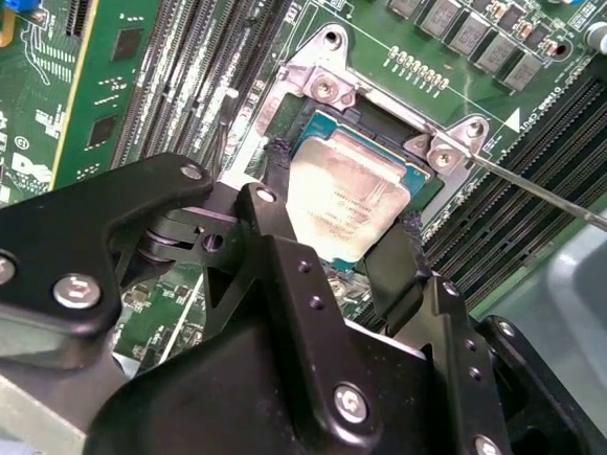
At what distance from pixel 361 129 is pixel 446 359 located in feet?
0.27

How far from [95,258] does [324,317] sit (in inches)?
1.59

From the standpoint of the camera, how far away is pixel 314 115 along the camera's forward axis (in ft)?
0.44

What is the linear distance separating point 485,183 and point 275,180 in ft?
0.26

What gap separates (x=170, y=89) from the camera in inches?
5.36

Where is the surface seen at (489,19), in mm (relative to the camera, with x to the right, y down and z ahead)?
(54, -60, 120)

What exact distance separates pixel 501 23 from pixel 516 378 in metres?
0.10

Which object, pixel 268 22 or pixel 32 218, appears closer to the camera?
pixel 32 218

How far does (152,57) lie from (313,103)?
5.2 centimetres

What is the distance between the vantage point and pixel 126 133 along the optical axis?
14.4cm

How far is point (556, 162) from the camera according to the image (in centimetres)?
14.3

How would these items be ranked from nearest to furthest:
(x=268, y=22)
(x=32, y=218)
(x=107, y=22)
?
(x=32, y=218)
(x=107, y=22)
(x=268, y=22)

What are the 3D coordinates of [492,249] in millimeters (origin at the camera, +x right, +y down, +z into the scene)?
(75, 9, 165)

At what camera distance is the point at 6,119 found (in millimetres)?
149

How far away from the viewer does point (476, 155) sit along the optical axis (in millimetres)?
138

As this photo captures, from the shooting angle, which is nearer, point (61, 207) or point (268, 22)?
point (61, 207)

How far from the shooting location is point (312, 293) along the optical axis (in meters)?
0.08

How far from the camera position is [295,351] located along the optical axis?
0.07 meters

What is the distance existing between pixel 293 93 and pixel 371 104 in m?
0.03

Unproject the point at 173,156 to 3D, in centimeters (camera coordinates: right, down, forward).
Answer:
(-3.3, -1.8, 10.6)

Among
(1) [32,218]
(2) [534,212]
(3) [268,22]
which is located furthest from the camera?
(2) [534,212]

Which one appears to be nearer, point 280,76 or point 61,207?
point 61,207

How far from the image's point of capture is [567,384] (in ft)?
0.46
